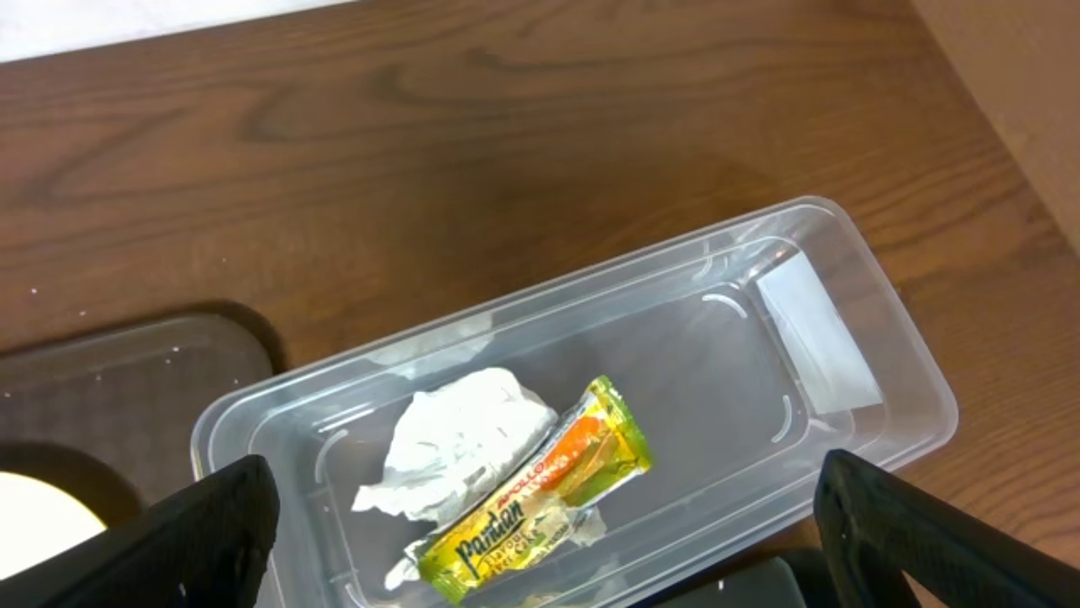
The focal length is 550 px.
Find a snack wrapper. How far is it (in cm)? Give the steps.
Pixel: (594, 455)
Edges: (513, 476), (571, 535)
Apparent size = √((571 − 513)² + (535 − 476)²) = 83 px
True size ≈ 4.3 cm
Depth = focal length × true size / apparent size = 550 × 4.3 / 83 = 28.5 cm
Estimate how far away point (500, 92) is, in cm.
39.4
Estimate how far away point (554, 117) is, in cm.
39.2
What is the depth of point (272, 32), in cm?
39.1
